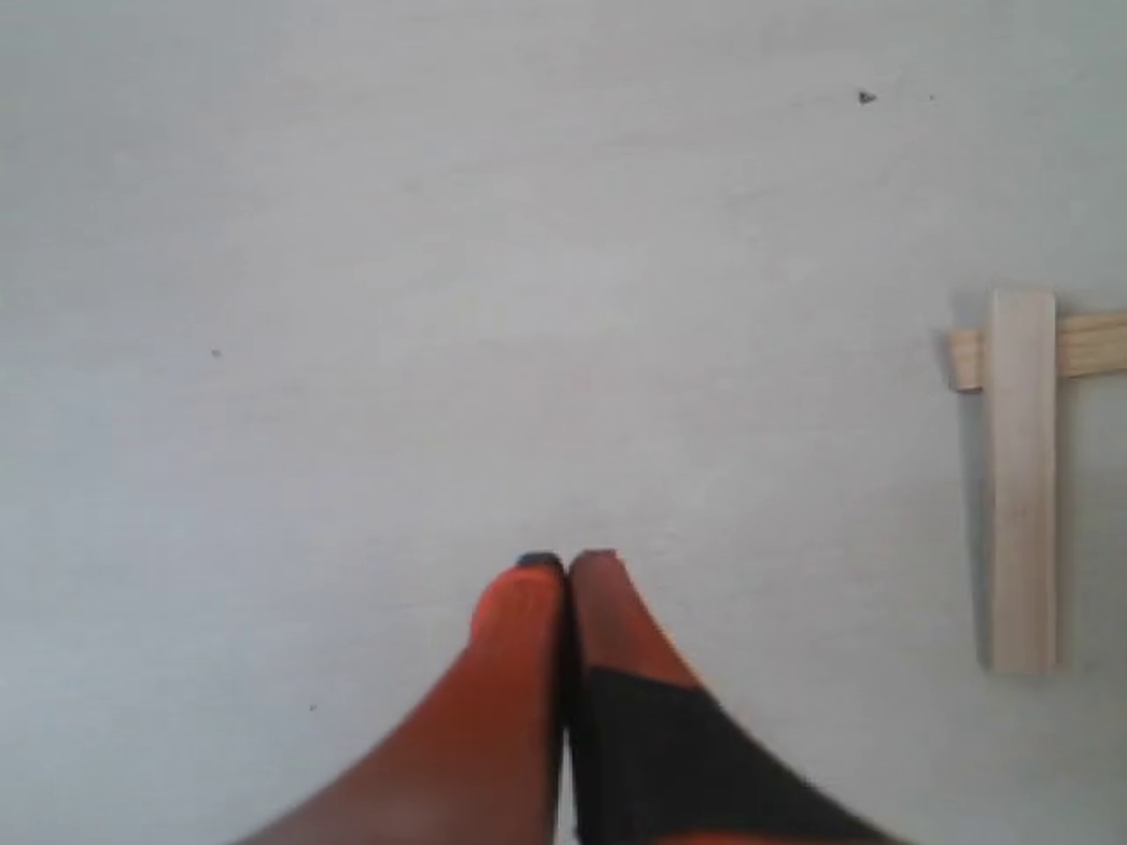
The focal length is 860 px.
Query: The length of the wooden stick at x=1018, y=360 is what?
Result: 4.2 in end to end.
